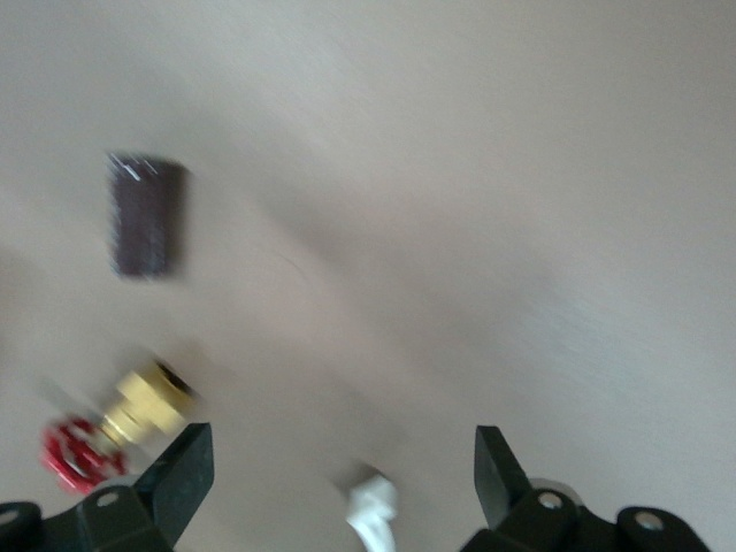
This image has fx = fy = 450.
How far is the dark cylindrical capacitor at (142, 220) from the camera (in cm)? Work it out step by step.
Actual size: about 6.1 cm
Opposite edges: (138, 276), (147, 156)
Size in pixels = sqrt((147 - 138)^2 + (276 - 156)^2) = 120 px
Depth = focal length * actual size / size in pixels = 450 * 6.1 / 120 = 22.9 cm
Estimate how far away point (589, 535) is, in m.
0.099
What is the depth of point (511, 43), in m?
0.221
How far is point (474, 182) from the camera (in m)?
0.239
